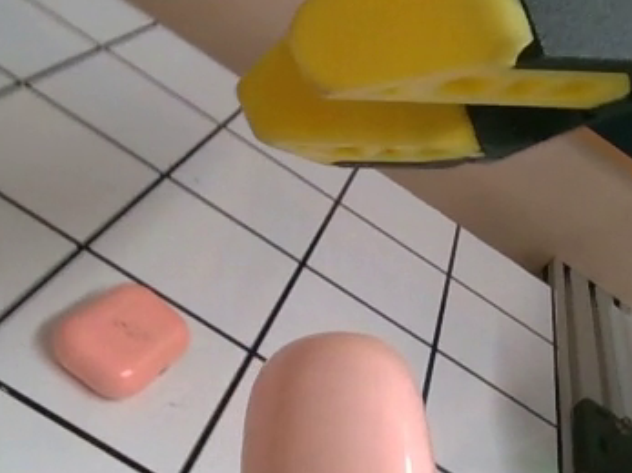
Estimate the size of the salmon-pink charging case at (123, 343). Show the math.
Physical size ≈ 4.4 cm
Edges: (88, 302), (154, 380)
Size in the image = √((154 − 88)² + (380 − 302)²) = 102 px
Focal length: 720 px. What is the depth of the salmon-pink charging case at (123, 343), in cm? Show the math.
Distance = focal length × physical size / size in the image = 720 × 4.4 / 102 = 31.1 cm
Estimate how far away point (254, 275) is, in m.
0.42
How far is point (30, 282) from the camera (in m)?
0.33
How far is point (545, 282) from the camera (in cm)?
66.9
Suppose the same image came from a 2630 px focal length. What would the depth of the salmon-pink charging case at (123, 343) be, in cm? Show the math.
Distance = focal length × physical size / size in the image = 2630 × 4.4 / 102 = 113.5 cm
